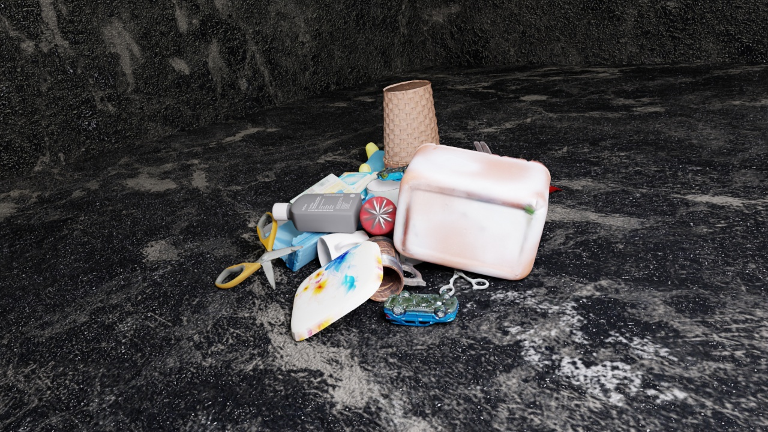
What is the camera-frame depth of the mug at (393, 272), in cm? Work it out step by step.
Edge pixels: (383, 236), (383, 301)
Real size parallel to the image plane ≈ 11.9 cm
Size in pixels = 301 - 236 = 65 px
Focal length ≈ 550 px
Distance = focal length * real size / size in pixels = 550 * 11.9 / 65 = 100.7 cm
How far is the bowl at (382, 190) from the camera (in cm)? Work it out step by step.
Edge pixels: (366, 188), (398, 193)
Real size parallel to the image plane ≈ 8.0 cm
Size in pixels = sqrt((398 - 366)^2 + (193 - 188)^2) = 32 px
Distance = focal length * real size / size in pixels = 550 * 8.0 / 32 = 137.5 cm
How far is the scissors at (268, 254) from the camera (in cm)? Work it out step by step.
Edge pixels: (271, 213), (217, 287)
Real size parallel to the image plane ≈ 18.3 cm
Size in pixels = sqrt((271 - 217)^2 + (287 - 213)^2) = 92 px
Distance = focal length * real size / size in pixels = 550 * 18.3 / 92 = 109.4 cm
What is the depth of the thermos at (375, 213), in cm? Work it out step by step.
Edge pixels: (377, 196), (377, 235)
Real size parallel to the image plane ≈ 8.1 cm
Size in pixels = 235 - 196 = 39 px
Distance = focal length * real size / size in pixels = 550 * 8.1 / 39 = 114.2 cm
